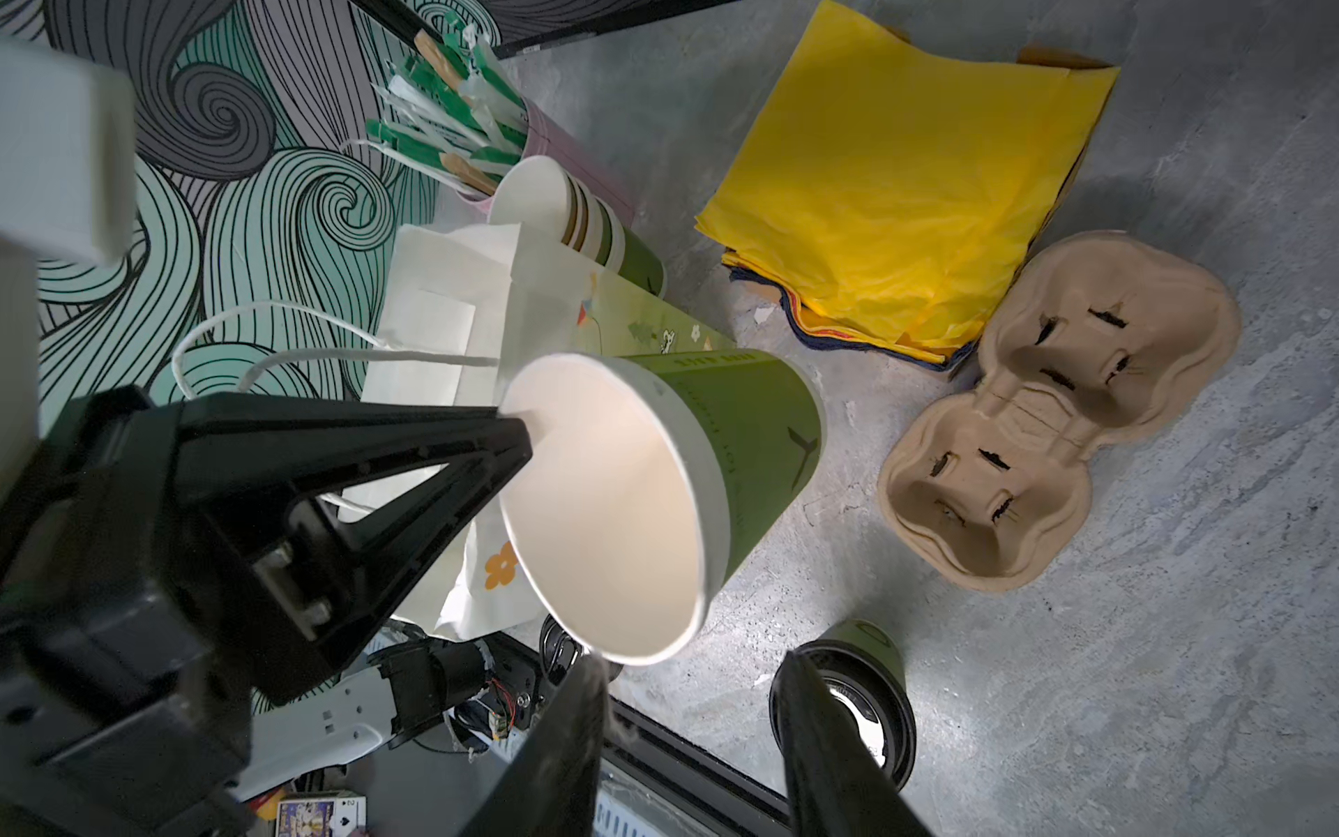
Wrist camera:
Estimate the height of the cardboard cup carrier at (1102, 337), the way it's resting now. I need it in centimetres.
8.0 cm
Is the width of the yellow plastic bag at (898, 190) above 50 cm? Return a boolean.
False
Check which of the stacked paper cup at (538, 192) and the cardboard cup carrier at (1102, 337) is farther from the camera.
The stacked paper cup
